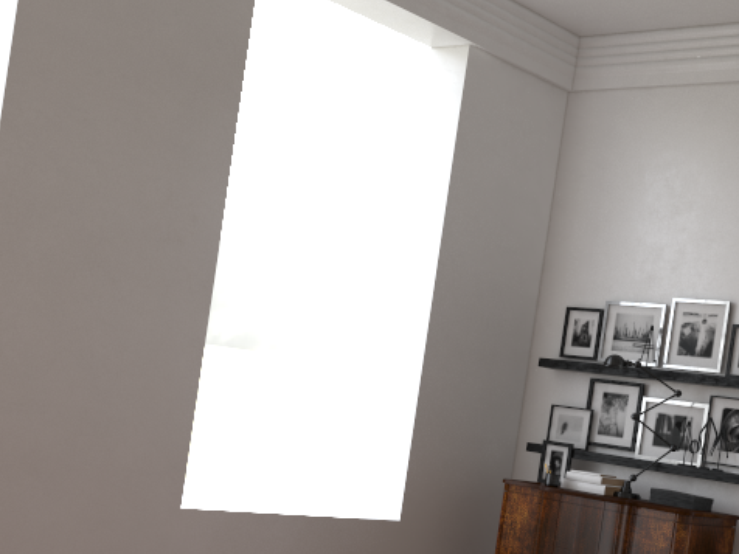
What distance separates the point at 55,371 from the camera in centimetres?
610

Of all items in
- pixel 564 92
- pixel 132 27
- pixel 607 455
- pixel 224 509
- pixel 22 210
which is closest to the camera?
pixel 22 210

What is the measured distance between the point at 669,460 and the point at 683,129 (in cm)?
195

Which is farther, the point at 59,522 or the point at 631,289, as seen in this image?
the point at 631,289

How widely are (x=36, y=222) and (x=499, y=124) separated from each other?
3269mm

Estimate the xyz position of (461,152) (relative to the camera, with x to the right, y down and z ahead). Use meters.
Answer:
(0.54, -0.71, 8.08)

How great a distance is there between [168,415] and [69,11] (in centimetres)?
189

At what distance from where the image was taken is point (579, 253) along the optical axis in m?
8.54

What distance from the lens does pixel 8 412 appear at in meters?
5.93

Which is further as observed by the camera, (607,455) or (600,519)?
(607,455)

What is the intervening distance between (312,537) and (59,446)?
173 cm

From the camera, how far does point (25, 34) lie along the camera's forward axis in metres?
5.95

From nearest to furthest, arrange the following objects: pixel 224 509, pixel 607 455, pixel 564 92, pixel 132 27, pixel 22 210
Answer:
pixel 22 210 → pixel 132 27 → pixel 224 509 → pixel 607 455 → pixel 564 92

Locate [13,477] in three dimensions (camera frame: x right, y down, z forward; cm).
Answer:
(-155, 87, 595)

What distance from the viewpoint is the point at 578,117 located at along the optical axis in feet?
28.7

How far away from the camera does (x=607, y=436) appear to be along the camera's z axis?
8134mm

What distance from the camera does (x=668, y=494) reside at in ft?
24.4

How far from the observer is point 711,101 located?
26.6 ft

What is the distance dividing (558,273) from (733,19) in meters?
1.81

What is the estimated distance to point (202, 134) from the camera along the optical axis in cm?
667

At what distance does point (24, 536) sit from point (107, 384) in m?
0.79

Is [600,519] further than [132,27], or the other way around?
[600,519]

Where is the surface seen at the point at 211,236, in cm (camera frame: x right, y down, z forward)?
(-76, -19, 673)
